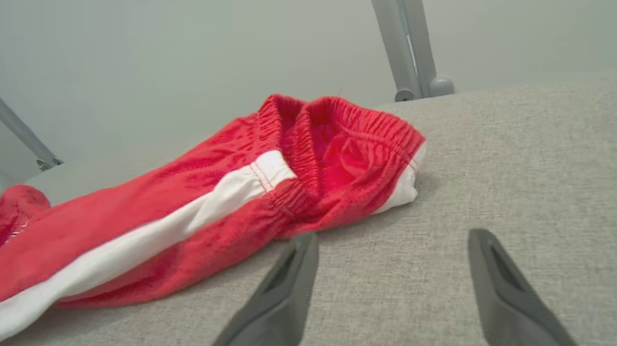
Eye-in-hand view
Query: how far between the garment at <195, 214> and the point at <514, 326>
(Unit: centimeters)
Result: 16.7 centimeters
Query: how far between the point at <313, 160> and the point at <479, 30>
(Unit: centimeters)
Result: 47.6 centimeters
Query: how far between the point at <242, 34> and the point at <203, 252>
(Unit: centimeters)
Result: 57.4 centimeters
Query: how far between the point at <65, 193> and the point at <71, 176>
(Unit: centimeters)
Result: 5.5 centimeters
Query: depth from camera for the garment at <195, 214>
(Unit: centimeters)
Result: 20.4 centimeters
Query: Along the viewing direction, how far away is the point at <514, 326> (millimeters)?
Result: 69 millimeters
